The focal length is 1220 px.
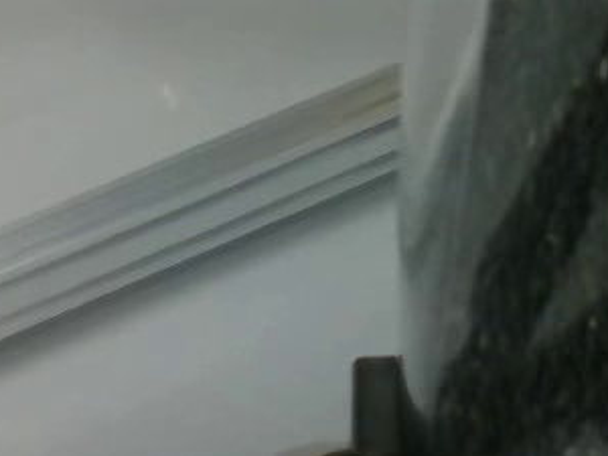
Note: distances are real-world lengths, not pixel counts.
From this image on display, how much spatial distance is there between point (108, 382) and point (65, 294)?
0.282 feet

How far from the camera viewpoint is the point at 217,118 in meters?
1.043

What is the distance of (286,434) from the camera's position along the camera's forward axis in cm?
76.9

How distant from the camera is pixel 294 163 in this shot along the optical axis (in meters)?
0.901

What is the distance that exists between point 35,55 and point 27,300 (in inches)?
12.78

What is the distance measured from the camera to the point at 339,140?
2.971ft

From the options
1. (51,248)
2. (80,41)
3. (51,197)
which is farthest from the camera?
(80,41)

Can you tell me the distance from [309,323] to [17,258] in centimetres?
21.9

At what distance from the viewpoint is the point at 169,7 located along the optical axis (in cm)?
116.2

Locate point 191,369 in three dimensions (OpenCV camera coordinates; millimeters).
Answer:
(-75, 95, 828)

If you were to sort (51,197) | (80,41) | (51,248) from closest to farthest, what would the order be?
(51,248) < (51,197) < (80,41)

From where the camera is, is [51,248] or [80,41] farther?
[80,41]

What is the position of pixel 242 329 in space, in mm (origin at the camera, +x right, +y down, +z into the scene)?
(-42, 69, 845)

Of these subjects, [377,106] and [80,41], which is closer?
[377,106]

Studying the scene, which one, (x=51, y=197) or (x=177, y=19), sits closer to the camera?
(x=51, y=197)

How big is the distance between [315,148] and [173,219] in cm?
11.6

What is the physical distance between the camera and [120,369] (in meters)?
0.846

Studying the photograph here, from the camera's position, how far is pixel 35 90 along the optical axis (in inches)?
43.20

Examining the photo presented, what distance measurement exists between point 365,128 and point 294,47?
0.704 feet

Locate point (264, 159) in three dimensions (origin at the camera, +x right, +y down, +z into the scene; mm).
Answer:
(-29, -51, 899)

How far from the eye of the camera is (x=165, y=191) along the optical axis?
2.938 ft

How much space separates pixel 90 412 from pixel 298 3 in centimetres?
47.8

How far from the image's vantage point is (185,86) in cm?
107.8
